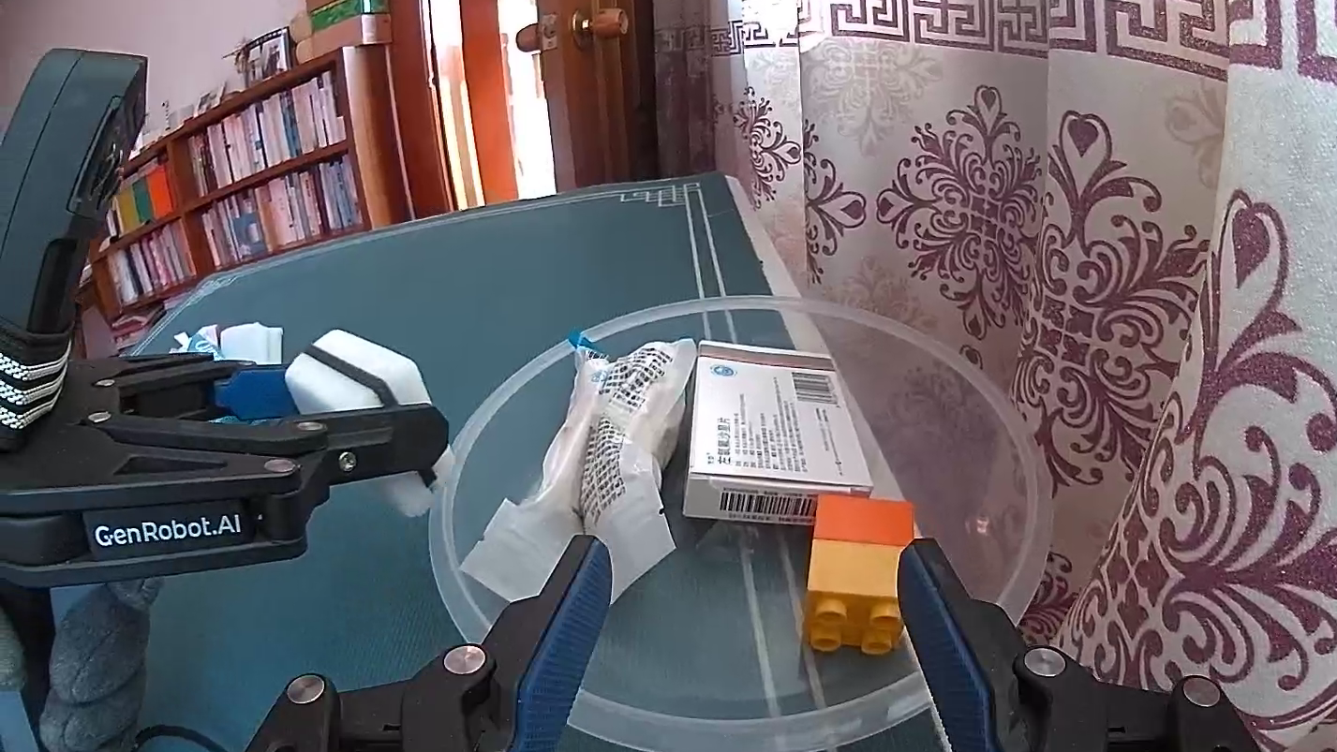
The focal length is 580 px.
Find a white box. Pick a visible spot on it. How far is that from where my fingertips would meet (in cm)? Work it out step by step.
Where the fingertips would meet: pixel (755, 554), depth ≈ 12.9 cm
White box: pixel (773, 442), depth ≈ 20.5 cm
Ahead = object depth − fingertip depth = 20.5 − 12.9 = 7.6 cm
Right of the fingertips ≈ 0.7 cm
Down from the fingertips ≈ -2.0 cm
Total distance = √(ahead² + right² + down²) = √(7.6² + 0.7² + (-2.0)²) = 7.9 cm
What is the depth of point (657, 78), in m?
1.001
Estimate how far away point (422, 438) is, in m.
0.144
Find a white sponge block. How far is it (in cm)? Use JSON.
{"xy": [319, 388], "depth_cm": 14.3}
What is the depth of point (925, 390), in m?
0.257
